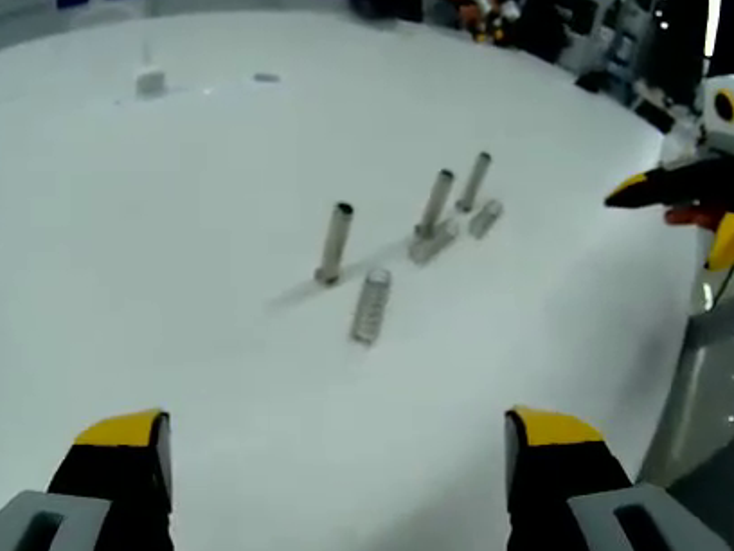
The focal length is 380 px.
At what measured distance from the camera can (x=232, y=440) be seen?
16.3 cm

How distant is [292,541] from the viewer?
0.138 meters

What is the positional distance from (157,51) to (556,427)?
0.711 meters

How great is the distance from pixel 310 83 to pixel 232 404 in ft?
1.507

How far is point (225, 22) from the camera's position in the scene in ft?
2.346

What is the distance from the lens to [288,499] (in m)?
0.151

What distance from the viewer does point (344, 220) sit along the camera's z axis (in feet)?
0.673

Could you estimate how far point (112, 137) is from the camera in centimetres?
30.1

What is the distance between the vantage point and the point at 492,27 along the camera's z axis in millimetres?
1276

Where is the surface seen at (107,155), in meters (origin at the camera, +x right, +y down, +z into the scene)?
(-0.239, -0.106, 0.280)

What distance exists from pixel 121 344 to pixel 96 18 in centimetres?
208.2

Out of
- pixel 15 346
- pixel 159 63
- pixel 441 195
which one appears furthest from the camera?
pixel 159 63

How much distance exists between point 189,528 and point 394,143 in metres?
0.395

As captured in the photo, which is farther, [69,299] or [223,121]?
[223,121]

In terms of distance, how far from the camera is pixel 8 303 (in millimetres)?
162

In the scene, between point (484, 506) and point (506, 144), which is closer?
point (484, 506)

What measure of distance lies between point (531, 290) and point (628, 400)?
12.3 centimetres

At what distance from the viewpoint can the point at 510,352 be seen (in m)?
0.241

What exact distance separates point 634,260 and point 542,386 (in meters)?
0.257

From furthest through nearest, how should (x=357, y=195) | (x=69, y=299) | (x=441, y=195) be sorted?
(x=357, y=195), (x=441, y=195), (x=69, y=299)

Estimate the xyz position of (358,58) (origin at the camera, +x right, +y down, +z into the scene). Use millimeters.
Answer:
(-9, -409, 642)

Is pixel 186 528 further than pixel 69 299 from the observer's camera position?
No

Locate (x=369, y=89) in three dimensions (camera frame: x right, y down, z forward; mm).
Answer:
(8, -274, 519)
